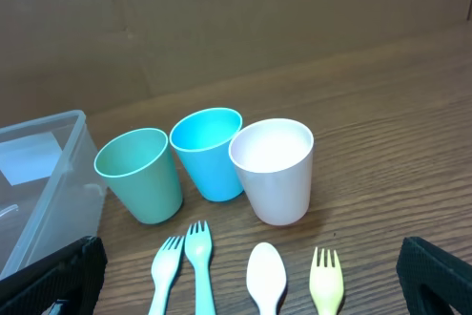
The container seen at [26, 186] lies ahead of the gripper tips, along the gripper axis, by 26.8 centimetres.
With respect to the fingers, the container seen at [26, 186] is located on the left.
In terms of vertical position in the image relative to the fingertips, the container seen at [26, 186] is further up.
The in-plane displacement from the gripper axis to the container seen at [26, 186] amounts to 29.3 centimetres to the left and 15.0 centimetres down.
